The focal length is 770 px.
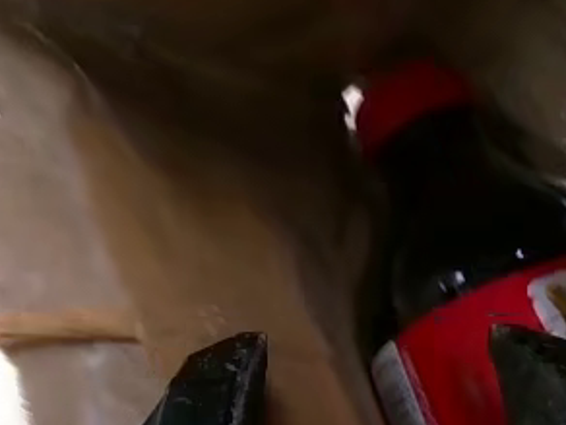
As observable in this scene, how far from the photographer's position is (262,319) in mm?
100

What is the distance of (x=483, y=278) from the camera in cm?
11.1

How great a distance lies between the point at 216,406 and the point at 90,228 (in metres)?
0.029

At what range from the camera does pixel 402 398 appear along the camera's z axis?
0.106 metres

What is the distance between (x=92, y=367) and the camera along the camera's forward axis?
0.089 meters

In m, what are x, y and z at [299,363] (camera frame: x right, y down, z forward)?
(0.002, 0.020, 0.098)

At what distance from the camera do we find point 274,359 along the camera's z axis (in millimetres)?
95

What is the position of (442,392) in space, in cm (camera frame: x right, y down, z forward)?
(2.2, 2.5, 10.3)

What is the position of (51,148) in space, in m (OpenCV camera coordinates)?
(-0.029, -0.008, 0.099)

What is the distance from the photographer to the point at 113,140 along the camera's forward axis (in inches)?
4.10

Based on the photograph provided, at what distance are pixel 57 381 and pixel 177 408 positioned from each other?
2.1 centimetres

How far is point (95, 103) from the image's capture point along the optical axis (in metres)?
0.107

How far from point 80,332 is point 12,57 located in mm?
40

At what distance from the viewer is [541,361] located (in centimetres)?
7.4

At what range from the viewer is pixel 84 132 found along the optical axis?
10.2cm

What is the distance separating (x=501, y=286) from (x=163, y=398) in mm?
51
